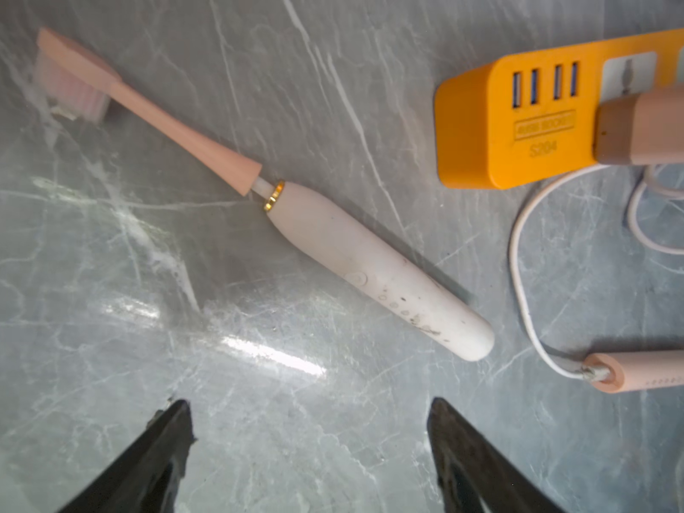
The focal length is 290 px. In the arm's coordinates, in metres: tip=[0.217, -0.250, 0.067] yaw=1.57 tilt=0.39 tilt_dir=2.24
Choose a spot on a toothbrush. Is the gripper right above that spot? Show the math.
Toothbrush: pixel (74, 75)
Where the gripper would land: (279, 336)
Gap right in the image ~ -0.065 m
Gap up in the image ~ 0.101 m
Image right, in the arm's axes = (cos(yaw), sin(yaw)) = (cos(1.57), sin(1.57)) = (0.001, 1.000)
Image up, in the arm's axes = (-sin(yaw), cos(yaw)) = (-1.000, 0.001)
Move = gap right * image right + gap up * image up = -0.065 * (0.001, 1.000) + 0.101 * (-1.000, 0.001) = (-0.101, -0.065) m
Target = tip + move = (0.217, -0.250) + (-0.101, -0.065) = (0.116, -0.315) m
Distance to move = sqrt((-0.101)**2 + (-0.065)**2) = 0.120 m
Lined up (within 0.02 m)? 0.120 >= 0.02, so no
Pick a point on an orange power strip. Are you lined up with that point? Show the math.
Orange power strip: pixel (515, 113)
Where the gripper would land: (279, 336)
Gap right in the image ~ 0.095 m
Gap up in the image ~ 0.096 m
Image right, in the arm's axes = (cos(yaw), sin(yaw)) = (cos(1.57), sin(1.57)) = (0.001, 1.000)
Image up, in the arm's axes = (-sin(yaw), cos(yaw)) = (-1.000, 0.001)
Move = gap right * image right + gap up * image up = 0.095 * (0.001, 1.000) + 0.096 * (-1.000, 0.001) = (-0.096, 0.095) m
Target = tip + move = (0.217, -0.250) + (-0.096, 0.095) = (0.121, -0.155) m
Distance to move = sqrt((-0.096)**2 + 0.095**2) = 0.135 m
Lined up (within 0.02 m)? 0.135 >= 0.02, so no
